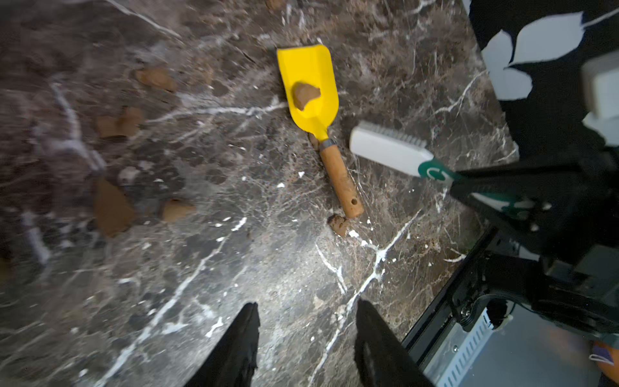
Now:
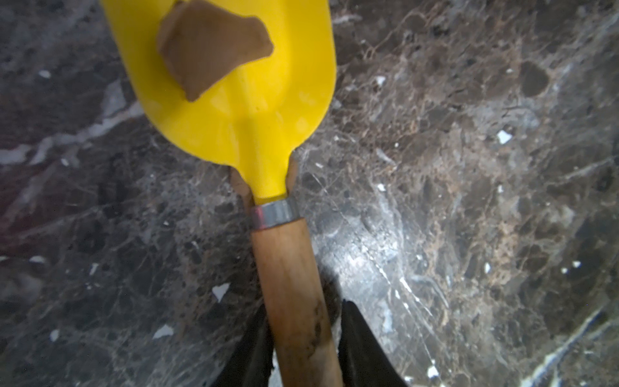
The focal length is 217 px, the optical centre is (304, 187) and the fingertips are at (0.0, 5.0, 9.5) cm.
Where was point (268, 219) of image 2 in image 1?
[326, 145]
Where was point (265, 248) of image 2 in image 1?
[325, 153]
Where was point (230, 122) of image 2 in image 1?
[310, 118]
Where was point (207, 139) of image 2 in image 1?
[305, 123]
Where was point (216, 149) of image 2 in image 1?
[307, 126]
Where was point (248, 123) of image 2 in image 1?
[315, 118]
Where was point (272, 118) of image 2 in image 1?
[321, 117]
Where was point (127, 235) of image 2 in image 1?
[273, 146]
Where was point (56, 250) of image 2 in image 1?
[249, 146]
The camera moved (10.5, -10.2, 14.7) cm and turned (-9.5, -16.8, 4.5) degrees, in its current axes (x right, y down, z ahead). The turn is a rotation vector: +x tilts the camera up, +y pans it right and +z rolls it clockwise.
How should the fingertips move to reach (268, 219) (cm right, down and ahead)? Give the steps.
Same point in image 1: (326, 145)
Lens distortion: small
With the camera's turn undone = (326, 145) rotated by (9.5, 16.8, -4.5) degrees = (392, 96)
Parallax in x = 392 - 268 = 124 px
Pixels from centre = 392 - 304 = 88 px
Depth = (focal length * move right - pixels from centre * move ahead) / parallax = (217 * 10.5 - 88 * 14.7) / 124 = (2278.5 - 1293.6) / 124 = 984.9 / 124 = 7.9 cm
Right of the camera = (x - centre x) * depth / focal length = (268 - 304) * 7.9 / 217 = -1.3 cm
Down from the camera = (y - centre y) * depth / focal length = (219 - 187) * 7.9 / 217 = 1.2 cm
Offset = (right, down, depth) - fingertips = (-1.3, 1.2, 7.9) - (0.0, 5.0, 9.5) = (-1.3, -3.8, -1.6) cm
Is that point where the fingertips would close? no
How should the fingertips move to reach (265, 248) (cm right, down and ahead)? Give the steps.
Same point in image 1: (325, 153)
Lens distortion: small
With the camera's turn undone = (325, 153) rotated by (9.5, 16.8, -4.5) degrees = (391, 106)
Parallax in y = 106 - 248 = -142 px
Pixels from centre = 106 - 187 = -81 px
Depth = (focal length * move down - pixels from centre * move ahead) / parallax = (217 * (-10.2) - (-81) * 14.7) / (-142) = (-2213.4 - (-1190.7)) / (-142) = -1022.7 / (-142) = 7.2 cm
Right of the camera = (x - centre x) * depth / focal length = (265 - 304) * 7.2 / 217 = -1.3 cm
Down from the camera = (y - centre y) * depth / focal length = (248 - 187) * 7.2 / 217 = 2.0 cm
Offset = (right, down, depth) - fingertips = (-1.3, 2.0, 7.2) - (0.0, 5.0, 9.5) = (-1.3, -3.0, -2.3) cm
Is that point where the fingertips would close? no
